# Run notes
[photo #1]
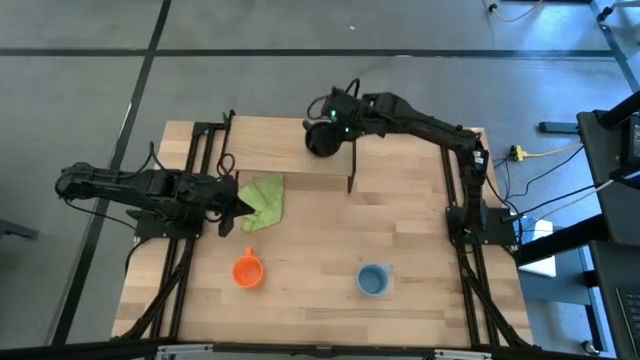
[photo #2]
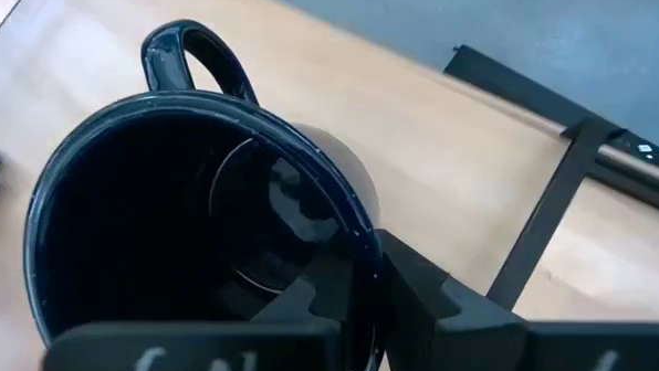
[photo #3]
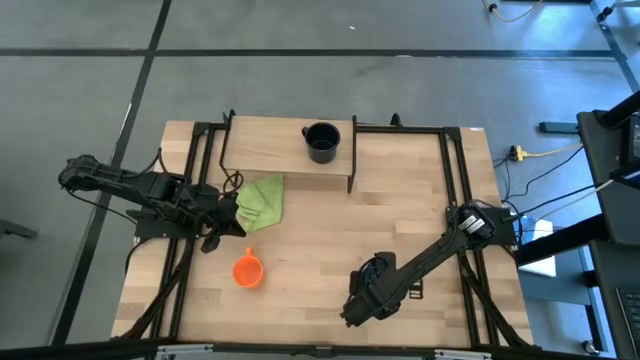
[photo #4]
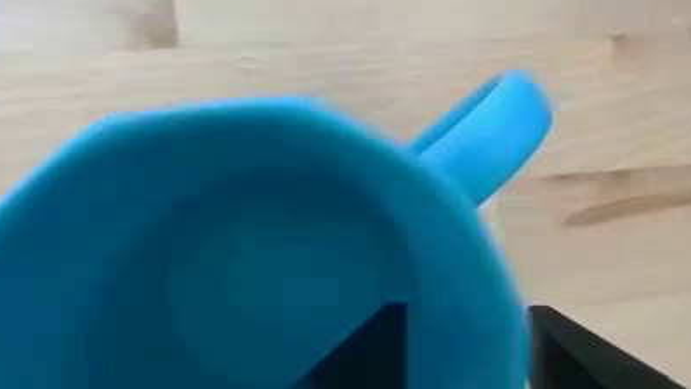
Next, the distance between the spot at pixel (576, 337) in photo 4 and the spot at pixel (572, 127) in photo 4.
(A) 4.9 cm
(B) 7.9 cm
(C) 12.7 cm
C
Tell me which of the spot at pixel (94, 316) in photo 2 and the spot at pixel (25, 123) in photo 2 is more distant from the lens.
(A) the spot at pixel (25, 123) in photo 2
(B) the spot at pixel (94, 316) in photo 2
A
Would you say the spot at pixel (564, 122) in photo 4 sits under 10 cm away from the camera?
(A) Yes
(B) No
B
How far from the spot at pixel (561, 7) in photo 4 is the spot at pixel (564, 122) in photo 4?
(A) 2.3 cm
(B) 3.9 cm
B
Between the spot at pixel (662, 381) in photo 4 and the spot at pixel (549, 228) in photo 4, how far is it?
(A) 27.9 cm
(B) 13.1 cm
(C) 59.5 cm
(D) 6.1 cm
B
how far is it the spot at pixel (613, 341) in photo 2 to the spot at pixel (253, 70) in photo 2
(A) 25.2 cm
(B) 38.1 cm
A
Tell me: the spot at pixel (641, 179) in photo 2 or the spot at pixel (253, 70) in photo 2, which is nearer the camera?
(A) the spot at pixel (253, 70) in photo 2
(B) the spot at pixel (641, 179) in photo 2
A
